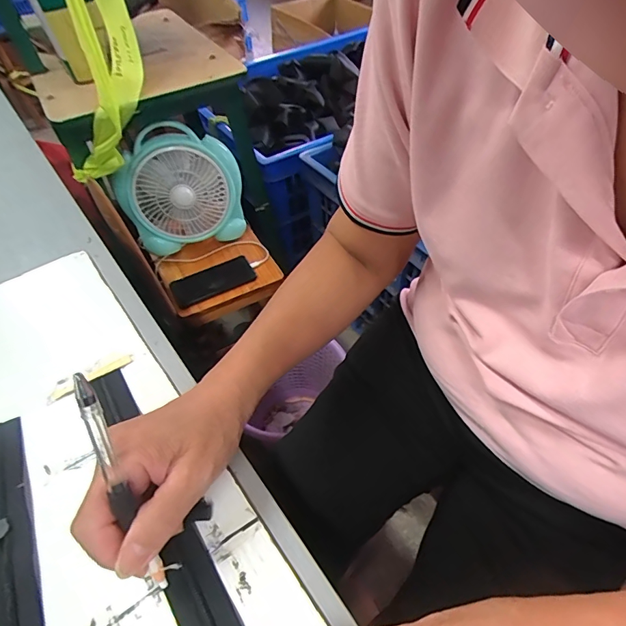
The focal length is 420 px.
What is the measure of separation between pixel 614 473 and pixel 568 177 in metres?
0.214

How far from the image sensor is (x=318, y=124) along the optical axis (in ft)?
4.297

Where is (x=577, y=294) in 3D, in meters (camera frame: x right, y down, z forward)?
(0.136, -0.009, 0.214)

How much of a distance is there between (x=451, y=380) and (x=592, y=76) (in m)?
0.240

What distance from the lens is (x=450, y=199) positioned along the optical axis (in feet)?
0.870

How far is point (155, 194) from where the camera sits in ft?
2.841

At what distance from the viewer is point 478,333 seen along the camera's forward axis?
0.987 ft

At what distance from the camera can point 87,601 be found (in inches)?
10.05

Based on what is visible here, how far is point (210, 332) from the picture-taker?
0.905 metres

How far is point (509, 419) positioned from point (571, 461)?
0.049 m

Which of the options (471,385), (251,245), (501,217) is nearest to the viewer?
(501,217)

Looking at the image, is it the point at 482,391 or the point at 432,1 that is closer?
the point at 432,1

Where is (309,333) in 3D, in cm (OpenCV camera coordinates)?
(-0.2, 1.8, 35.5)

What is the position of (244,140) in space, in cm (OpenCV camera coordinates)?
(-18.6, -47.1, 120.5)

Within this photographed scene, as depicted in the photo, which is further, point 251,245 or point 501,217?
point 251,245

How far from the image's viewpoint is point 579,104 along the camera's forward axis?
170 millimetres

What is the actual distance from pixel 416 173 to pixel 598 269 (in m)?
0.121

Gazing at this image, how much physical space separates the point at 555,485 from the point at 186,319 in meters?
0.691

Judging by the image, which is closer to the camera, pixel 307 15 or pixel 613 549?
pixel 613 549

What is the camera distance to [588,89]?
0.548ft

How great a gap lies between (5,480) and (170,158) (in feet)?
2.226

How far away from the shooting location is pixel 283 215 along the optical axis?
118.1 centimetres

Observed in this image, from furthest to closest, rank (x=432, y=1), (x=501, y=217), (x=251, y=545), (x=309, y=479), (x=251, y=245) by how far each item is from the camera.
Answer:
1. (x=251, y=245)
2. (x=309, y=479)
3. (x=251, y=545)
4. (x=501, y=217)
5. (x=432, y=1)
